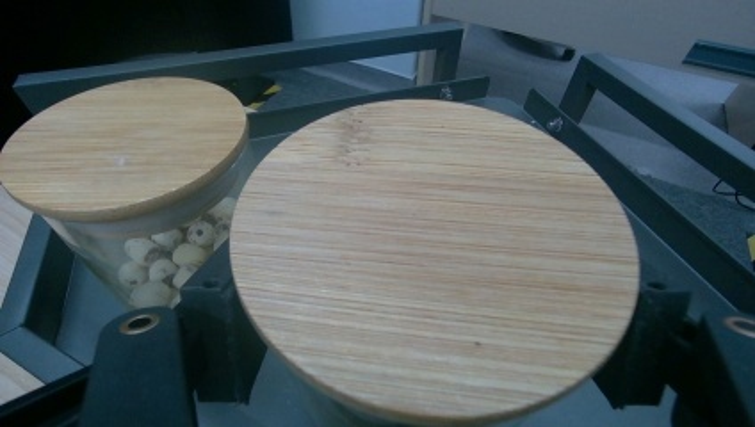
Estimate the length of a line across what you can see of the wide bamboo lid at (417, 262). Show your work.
Physical span: about 7.1 cm
Edges: (232, 262), (638, 262)
Apparent span = 638 - 232 = 406 px
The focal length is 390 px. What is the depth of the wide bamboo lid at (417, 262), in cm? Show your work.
Distance from the camera = focal length * physical span / apparent span = 390 * 7.1 / 406 = 6.8 cm
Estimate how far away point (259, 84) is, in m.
1.762
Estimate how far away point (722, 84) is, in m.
1.690
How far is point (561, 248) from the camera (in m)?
0.070
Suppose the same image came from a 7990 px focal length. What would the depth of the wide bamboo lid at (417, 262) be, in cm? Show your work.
Distance from the camera = focal length * physical span / apparent span = 7990 * 7.1 / 406 = 139.7 cm
